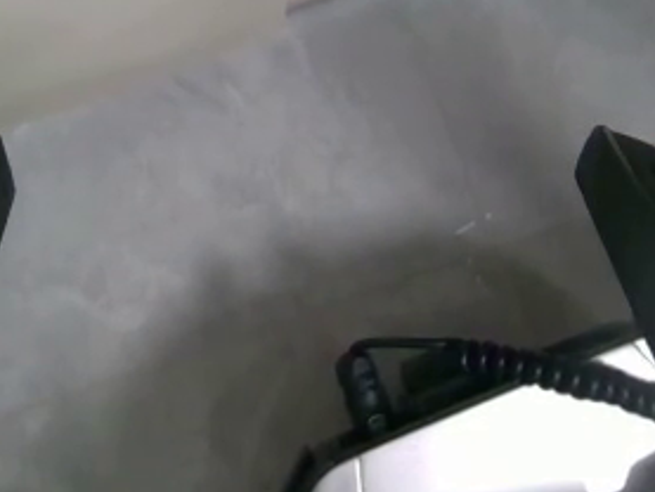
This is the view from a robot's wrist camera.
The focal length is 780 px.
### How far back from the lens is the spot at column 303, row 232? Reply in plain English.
Its depth is about 27.1 inches.

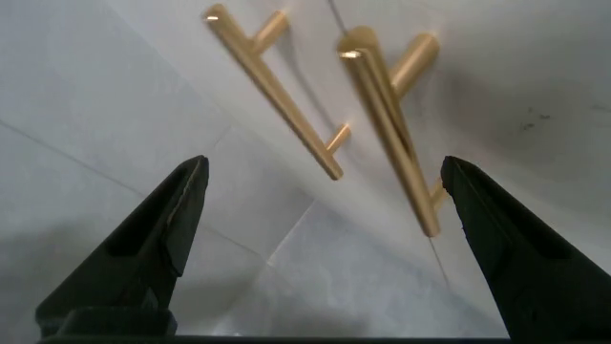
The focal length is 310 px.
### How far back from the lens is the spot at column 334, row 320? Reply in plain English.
Its depth is about 28.7 inches.

